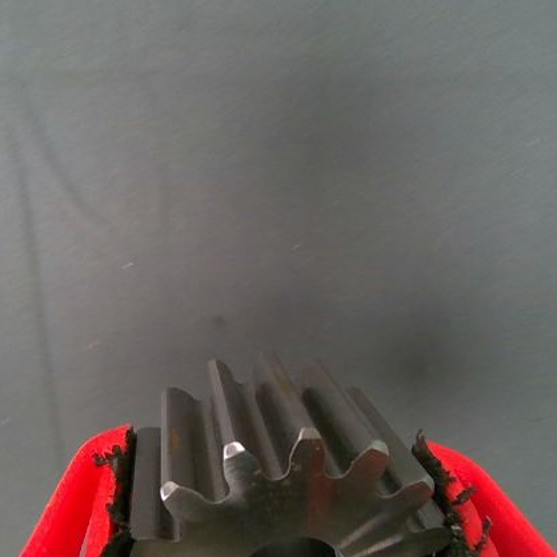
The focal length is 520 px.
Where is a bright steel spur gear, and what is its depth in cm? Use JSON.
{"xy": [287, 519], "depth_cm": 7.2}
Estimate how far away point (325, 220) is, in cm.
15.7
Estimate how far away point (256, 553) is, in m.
0.081
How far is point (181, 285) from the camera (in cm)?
16.7
